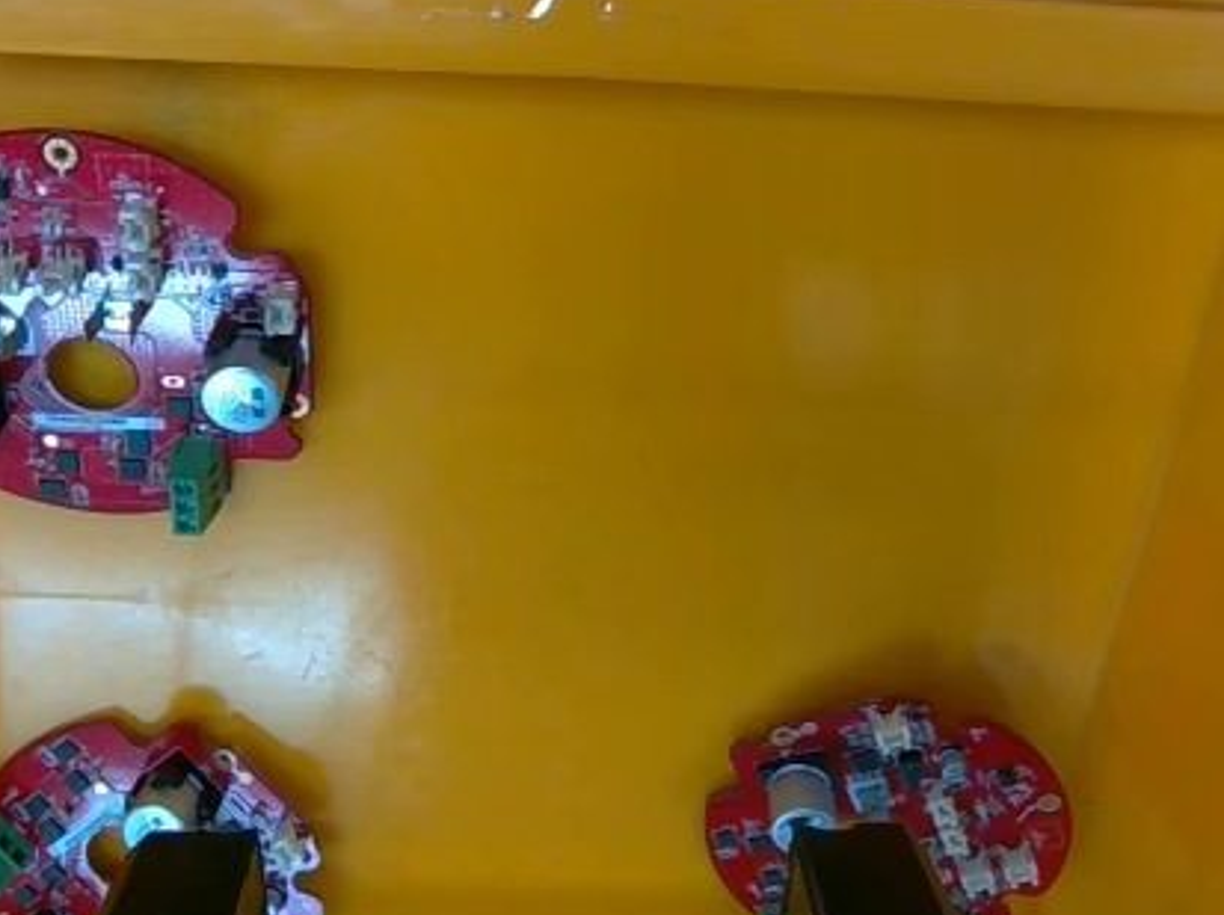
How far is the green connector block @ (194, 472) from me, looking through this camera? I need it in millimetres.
approx. 241mm
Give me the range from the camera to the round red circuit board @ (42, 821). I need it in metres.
approx. 0.29m
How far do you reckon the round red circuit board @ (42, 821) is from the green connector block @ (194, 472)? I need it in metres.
approx. 0.12m
